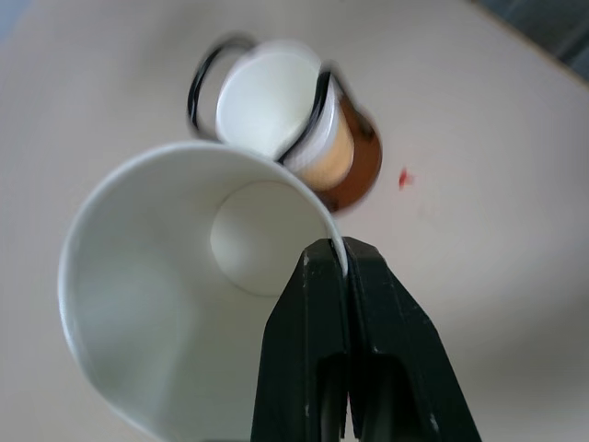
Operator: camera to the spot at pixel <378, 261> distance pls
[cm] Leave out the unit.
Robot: 7.6
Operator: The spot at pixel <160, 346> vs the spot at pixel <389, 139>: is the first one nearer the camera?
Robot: yep
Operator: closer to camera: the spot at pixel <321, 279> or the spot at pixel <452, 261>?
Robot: spot at pixel <321, 279>
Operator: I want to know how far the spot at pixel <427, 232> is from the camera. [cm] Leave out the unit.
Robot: 27.5
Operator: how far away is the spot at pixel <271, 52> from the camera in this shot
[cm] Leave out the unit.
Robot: 21.9
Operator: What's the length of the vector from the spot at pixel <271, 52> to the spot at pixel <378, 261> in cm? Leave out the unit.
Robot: 18.5
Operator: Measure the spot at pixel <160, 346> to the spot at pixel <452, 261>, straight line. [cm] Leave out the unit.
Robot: 22.5
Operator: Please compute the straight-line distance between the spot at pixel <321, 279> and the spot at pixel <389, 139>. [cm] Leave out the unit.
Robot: 24.4
